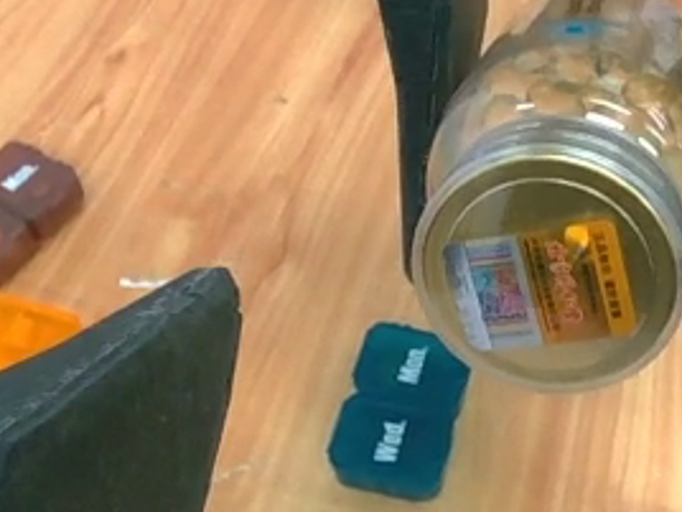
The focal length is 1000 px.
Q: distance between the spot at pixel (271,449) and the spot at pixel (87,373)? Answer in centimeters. About 27.0 centimeters apart.
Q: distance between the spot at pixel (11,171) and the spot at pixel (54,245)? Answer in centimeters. About 3.5 centimeters apart.
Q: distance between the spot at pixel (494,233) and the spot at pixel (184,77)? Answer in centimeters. About 36.4 centimeters apart.
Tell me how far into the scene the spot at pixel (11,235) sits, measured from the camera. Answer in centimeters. 41.1 centimeters or so.
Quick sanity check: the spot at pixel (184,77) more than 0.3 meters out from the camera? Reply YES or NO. YES
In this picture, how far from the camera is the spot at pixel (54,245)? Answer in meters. Estimated at 0.433 meters.
